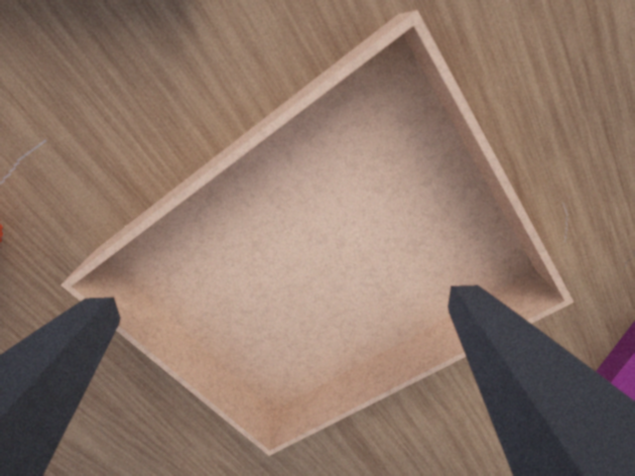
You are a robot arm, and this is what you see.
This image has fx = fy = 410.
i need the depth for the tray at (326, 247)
145mm

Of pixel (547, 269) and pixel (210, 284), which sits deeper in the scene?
Pixel (210, 284)

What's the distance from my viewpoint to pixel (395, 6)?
114mm

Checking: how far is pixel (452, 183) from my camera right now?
135mm

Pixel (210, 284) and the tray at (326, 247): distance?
46mm

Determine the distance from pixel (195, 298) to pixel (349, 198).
70mm

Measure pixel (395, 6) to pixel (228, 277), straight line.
103mm

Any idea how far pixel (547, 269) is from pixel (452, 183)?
40mm

